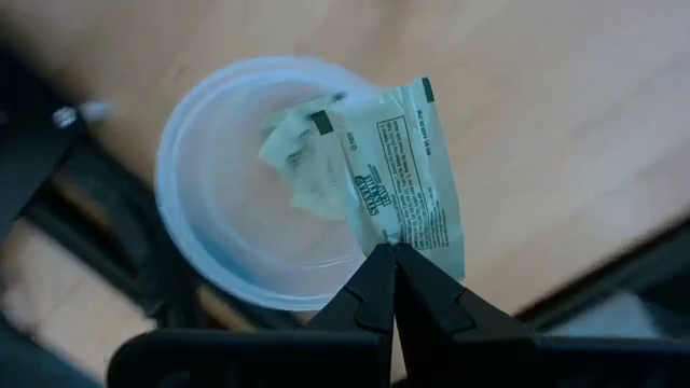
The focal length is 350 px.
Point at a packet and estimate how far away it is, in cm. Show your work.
Pixel: (382, 133)
Edges: (348, 203), (452, 176)
Size in the image = √((452 - 348)² + (203 - 176)²) = 107 px
Real size ≈ 3.2 cm
Distance = focal length × real size / size in the image = 350 × 3.2 / 107 = 10.5 cm
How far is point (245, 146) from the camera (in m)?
0.220
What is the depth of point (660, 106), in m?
0.199
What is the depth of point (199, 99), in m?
0.127
